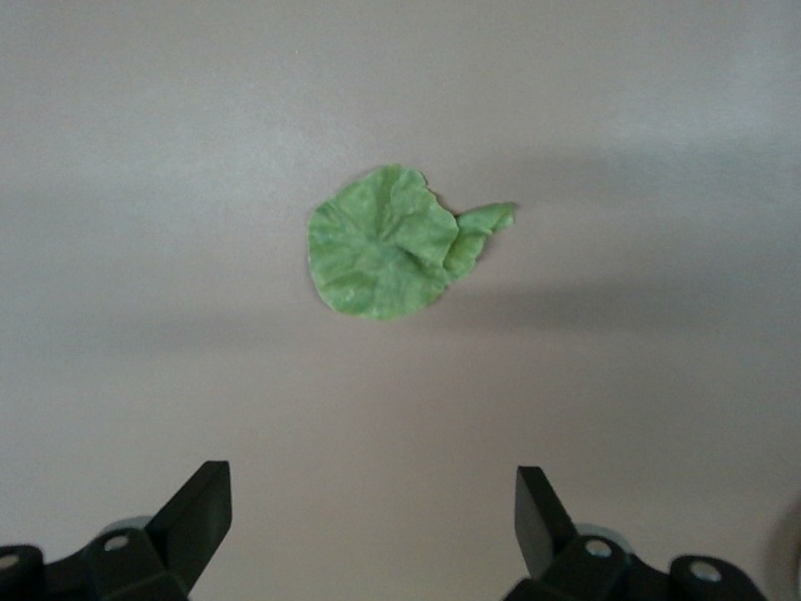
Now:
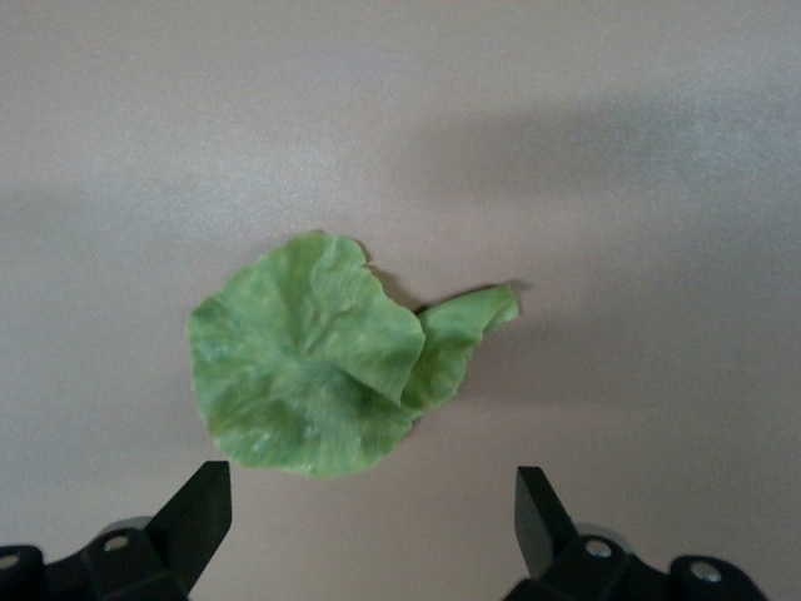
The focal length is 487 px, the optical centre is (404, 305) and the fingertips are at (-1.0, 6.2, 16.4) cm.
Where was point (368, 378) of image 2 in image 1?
[423, 252]
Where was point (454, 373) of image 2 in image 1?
[474, 249]
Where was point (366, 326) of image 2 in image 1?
[424, 221]
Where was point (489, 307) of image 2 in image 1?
[496, 214]
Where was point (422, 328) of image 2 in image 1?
[457, 225]
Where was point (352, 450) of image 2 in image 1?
[407, 301]
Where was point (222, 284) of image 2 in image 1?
[334, 194]
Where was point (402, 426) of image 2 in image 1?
[438, 289]
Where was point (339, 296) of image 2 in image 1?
[407, 205]
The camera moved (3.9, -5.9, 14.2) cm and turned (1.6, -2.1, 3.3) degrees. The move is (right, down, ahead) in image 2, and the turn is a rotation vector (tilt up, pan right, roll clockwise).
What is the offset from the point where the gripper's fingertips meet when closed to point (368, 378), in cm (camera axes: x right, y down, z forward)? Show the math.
Match in image 1: (423, 252)
Lens distortion: small
Without the rotation = (423, 252) rotated by (-1.6, 2.1, -3.3) degrees = (438, 264)
Parallax in y = 264 - 378 = -114 px
Pixels from centre = 264 - 305 = -41 px
Depth = (focal length · move down - pixels from centre · move ahead) / parallax = (487 · (-5.9) - (-41) · 14.2) / (-114) = (-2873.3 - (-582.2)) / (-114) = -2291.1 / (-114) = 20.1 cm
Right of the camera = (x - centre x) · depth / focal length = (368 - 404) · 20.1 / 487 = -1.5 cm
Down from the camera = (y - centre y) · depth / focal length = (378 - 305) · 20.1 / 487 = 3.0 cm
From the fingertips = (right, down, depth) - fingertips = (-1.5, 3.0, 20.1) - (-1.0, 6.2, 16.4) = (-0.5, -3.2, 3.7) cm
Between the fingers? no
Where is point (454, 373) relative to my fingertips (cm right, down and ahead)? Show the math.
Match in image 1: (474, 249)
Lens distortion: small
Without the rotation = (474, 249) rotated by (-1.6, 2.1, -3.3) degrees = (489, 258)
Parallax in y = 258 - 373 = -115 px
Pixels from centre = 258 - 305 = -47 px
Depth = (focal length · move down - pixels from centre · move ahead) / parallax = (487 · (-5.9) - (-47) · 14.2) / (-115) = (-2873.3 - (-667.4)) / (-115) = -2205.9 / (-115) = 19.2 cm
Right of the camera = (x - centre x) · depth / focal length = (454 - 404) · 19.2 / 487 = 2.0 cm
Down from the camera = (y - centre y) · depth / focal length = (373 - 305) · 19.2 / 487 = 2.7 cm
From the fingertips = (right, down, depth) - fingertips = (2.0, 2.7, 19.2) - (-1.0, 6.2, 16.4) = (3.0, -3.5, 2.8) cm
Between the fingers? no
